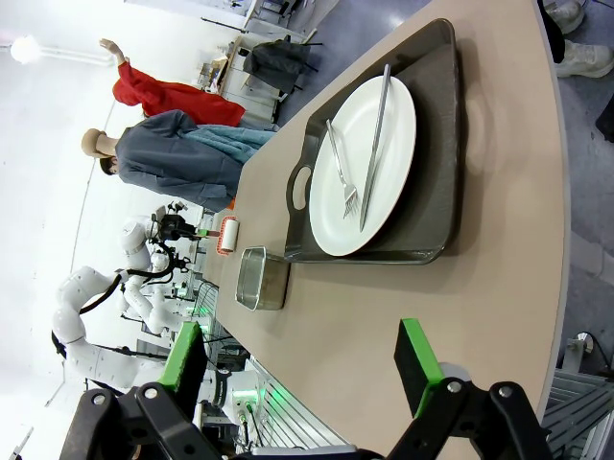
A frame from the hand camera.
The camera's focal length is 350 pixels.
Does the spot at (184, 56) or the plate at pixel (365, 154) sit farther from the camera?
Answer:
The spot at (184, 56)
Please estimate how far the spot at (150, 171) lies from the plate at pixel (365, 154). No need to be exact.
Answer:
1558 millimetres
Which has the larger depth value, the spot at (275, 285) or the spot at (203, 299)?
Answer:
The spot at (203, 299)
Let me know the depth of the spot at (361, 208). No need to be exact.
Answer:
441 millimetres
